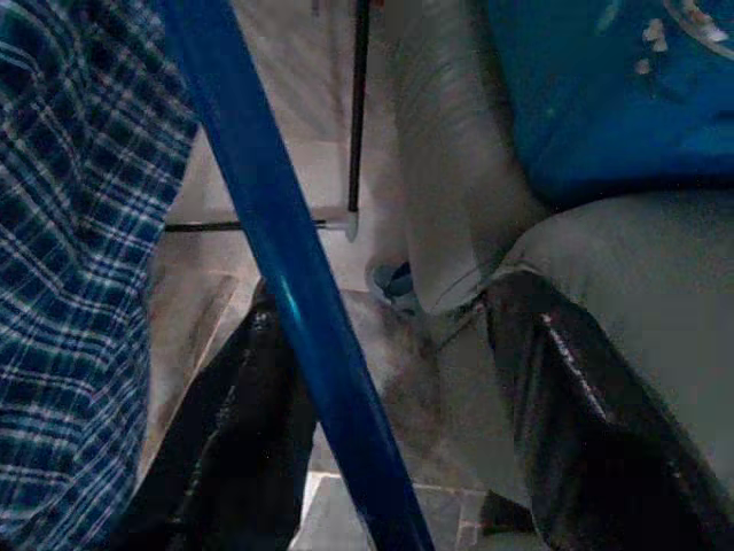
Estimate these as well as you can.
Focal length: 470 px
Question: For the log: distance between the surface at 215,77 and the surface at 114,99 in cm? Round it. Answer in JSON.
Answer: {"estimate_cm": 21}

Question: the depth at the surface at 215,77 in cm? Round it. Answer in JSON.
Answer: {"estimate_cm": 7}

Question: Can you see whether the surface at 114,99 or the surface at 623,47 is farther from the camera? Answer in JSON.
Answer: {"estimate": "surface at 623,47"}

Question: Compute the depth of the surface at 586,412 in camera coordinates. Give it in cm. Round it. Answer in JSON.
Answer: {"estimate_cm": 6}

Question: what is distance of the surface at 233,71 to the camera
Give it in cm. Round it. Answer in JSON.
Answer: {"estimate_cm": 7}

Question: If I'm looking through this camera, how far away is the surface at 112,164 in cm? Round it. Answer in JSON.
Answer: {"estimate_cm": 24}

